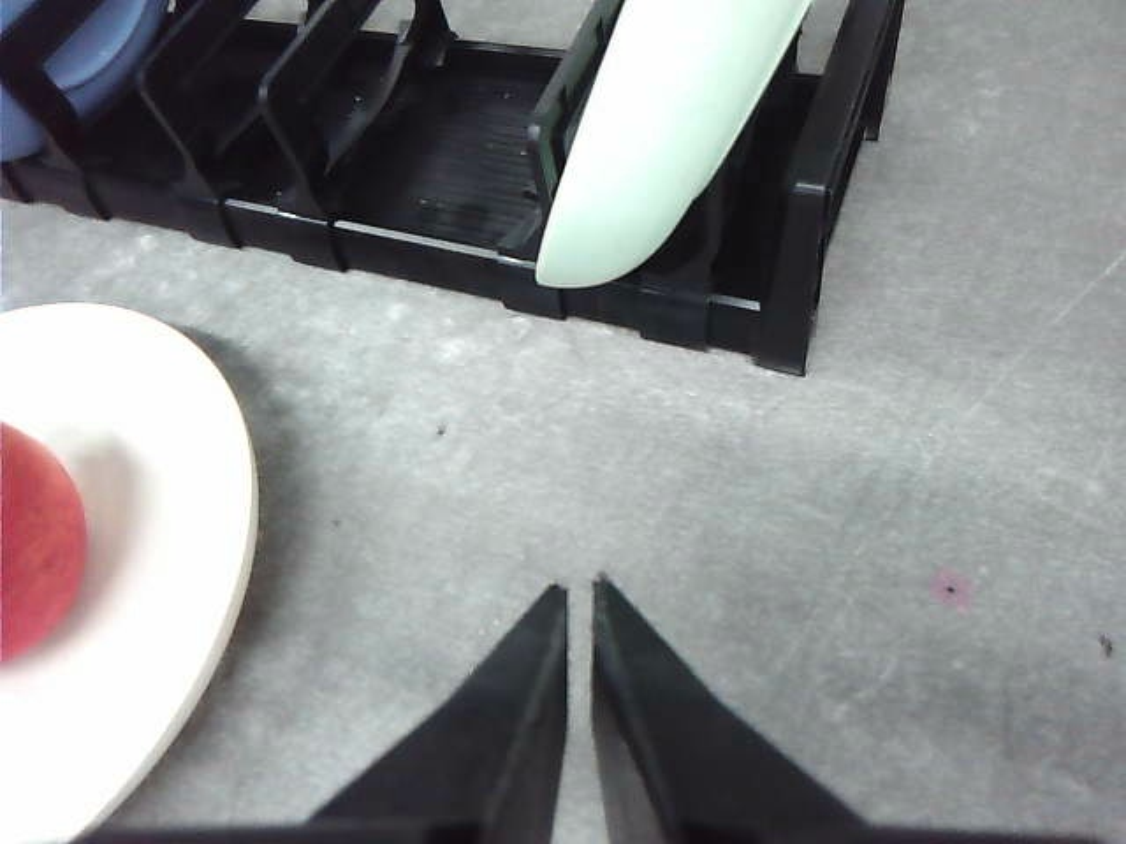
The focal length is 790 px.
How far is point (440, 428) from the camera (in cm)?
26.3
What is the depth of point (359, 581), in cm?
24.1
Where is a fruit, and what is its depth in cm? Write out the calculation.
Position in the image: (36, 537)
Edges: (44, 445), (44, 639)
Size in pixels = 639 − 445 = 194 px
Actual size ≈ 5.7 cm
Distance = focal length × actual size ÷ size in pixels = 790 × 5.7 ÷ 194 = 23.2 cm
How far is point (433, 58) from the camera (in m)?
0.33
